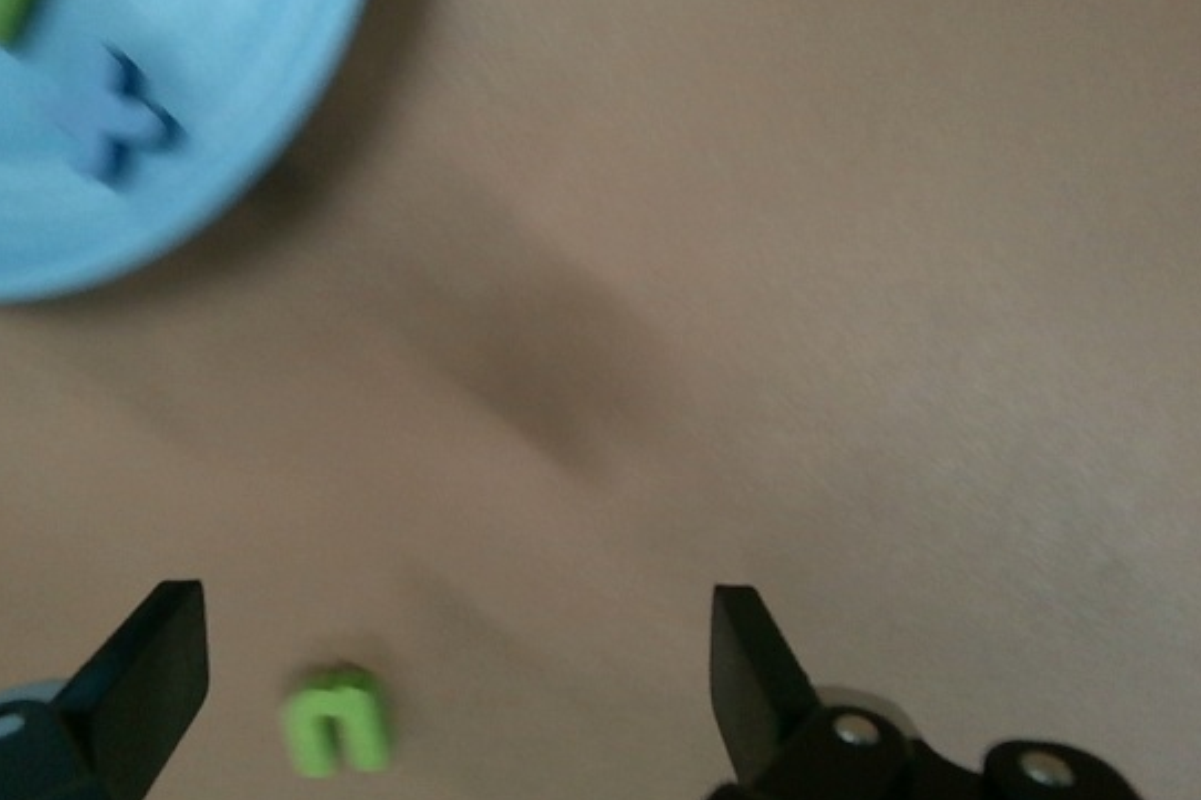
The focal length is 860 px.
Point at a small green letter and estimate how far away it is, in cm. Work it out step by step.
Position in the image: (335, 719)
Edges: (284, 729), (385, 717)
Span in the image = sqrt((385 - 284)^2 + (729 - 717)^2) = 102 px
Physical span: about 2.6 cm
Distance from the camera = focal length * physical span / span in the image = 860 * 2.6 / 102 = 21.9 cm
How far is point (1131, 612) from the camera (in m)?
0.198
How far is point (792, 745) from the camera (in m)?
0.102
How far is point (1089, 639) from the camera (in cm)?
20.0
